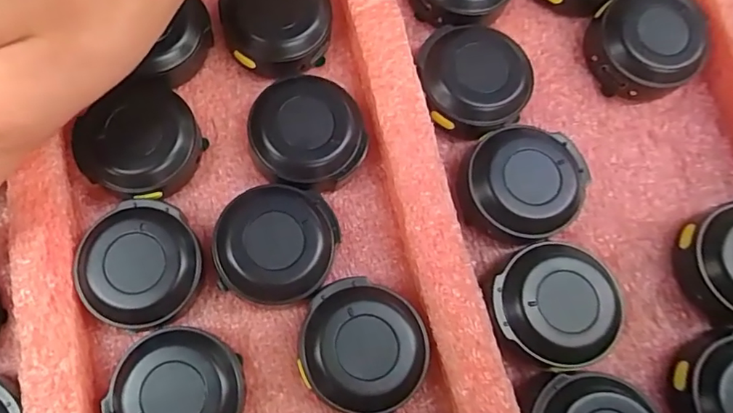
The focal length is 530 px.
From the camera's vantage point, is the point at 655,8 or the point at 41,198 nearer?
the point at 41,198

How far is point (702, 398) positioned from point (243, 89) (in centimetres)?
13.4

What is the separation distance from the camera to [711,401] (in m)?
0.131

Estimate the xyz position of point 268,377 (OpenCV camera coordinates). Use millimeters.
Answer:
(-24, 41, 126)

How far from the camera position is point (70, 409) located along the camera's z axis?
108mm

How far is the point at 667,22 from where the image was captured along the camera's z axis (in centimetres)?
15.5

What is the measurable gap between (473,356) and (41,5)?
11.4cm

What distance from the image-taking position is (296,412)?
0.125 meters

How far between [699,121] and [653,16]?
0.106 feet

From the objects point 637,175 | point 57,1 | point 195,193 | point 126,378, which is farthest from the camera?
point 637,175

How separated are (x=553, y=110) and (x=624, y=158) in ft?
0.077

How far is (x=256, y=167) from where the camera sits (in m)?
0.140

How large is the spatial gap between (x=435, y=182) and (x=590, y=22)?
0.071 m

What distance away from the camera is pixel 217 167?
0.138m

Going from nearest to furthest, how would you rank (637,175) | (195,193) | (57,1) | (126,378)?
(57,1) → (126,378) → (195,193) → (637,175)

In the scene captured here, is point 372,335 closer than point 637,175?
Yes

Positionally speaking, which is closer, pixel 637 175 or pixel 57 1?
pixel 57 1

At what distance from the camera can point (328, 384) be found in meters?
0.119

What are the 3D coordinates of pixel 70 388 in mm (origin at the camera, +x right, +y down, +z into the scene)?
(-65, 40, 109)

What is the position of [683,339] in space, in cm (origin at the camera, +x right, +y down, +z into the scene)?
(7.7, 3.3, 14.3)

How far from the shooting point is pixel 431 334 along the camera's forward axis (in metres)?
0.126

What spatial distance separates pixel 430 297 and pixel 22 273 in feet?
0.313

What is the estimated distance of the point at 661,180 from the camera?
15.7 cm
